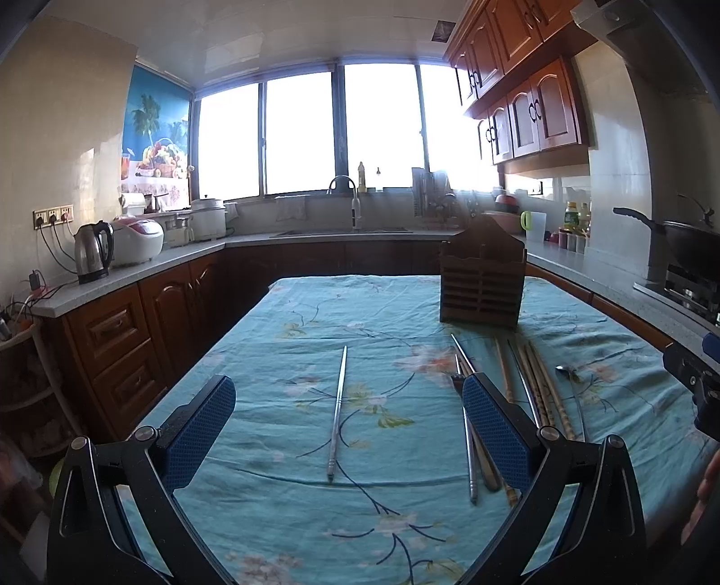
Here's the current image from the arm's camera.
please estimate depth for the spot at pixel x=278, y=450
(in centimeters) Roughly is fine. About 21 centimeters
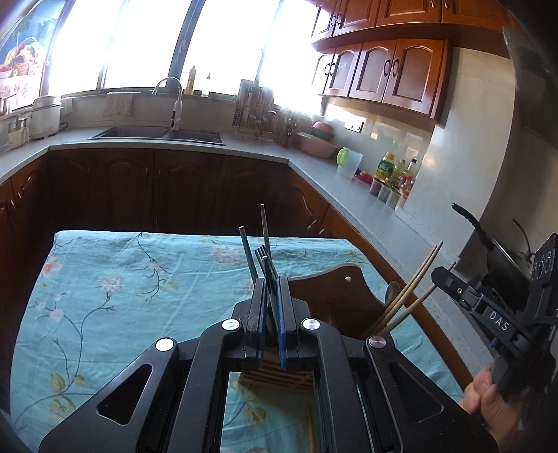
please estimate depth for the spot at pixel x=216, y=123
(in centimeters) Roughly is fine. About 138 centimeters
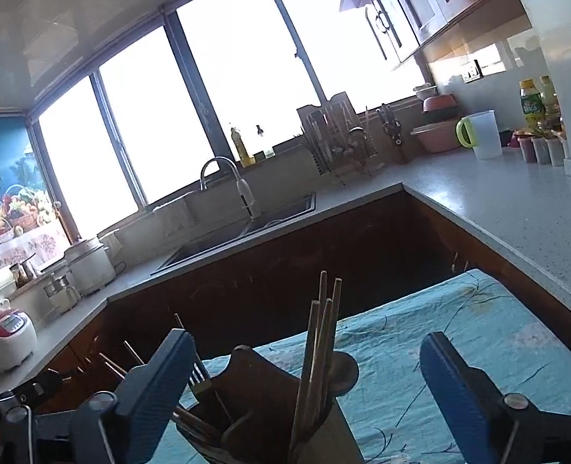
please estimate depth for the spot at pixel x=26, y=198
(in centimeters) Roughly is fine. About 177 centimeters
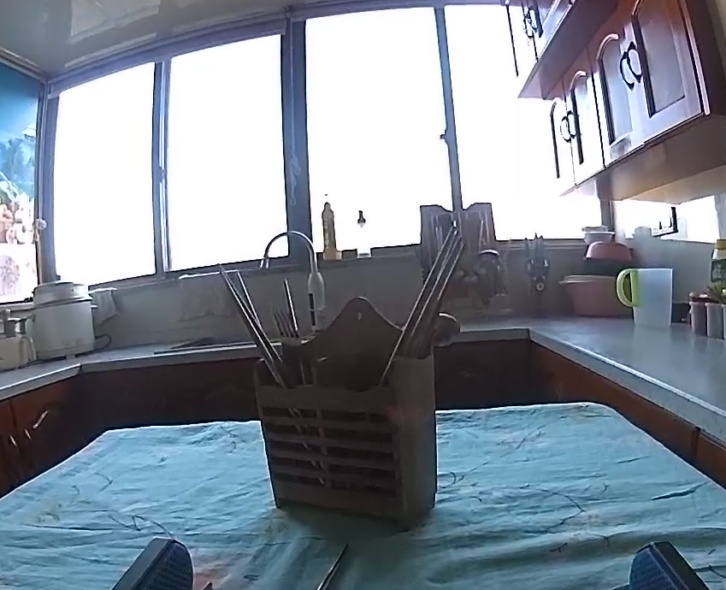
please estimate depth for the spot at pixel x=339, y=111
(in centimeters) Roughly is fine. About 225 centimeters
